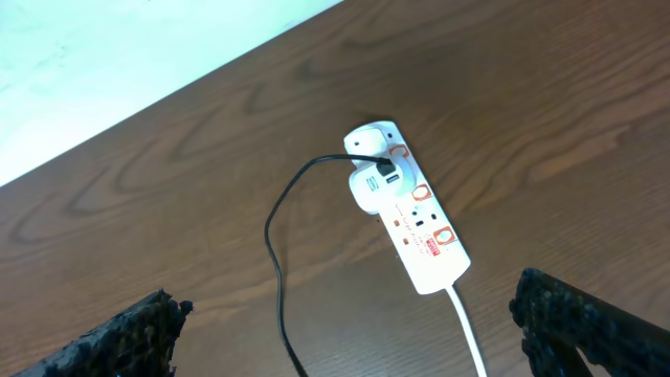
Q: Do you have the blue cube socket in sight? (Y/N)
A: N
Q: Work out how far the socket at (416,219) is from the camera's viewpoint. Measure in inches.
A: 15.0
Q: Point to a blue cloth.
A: not in view
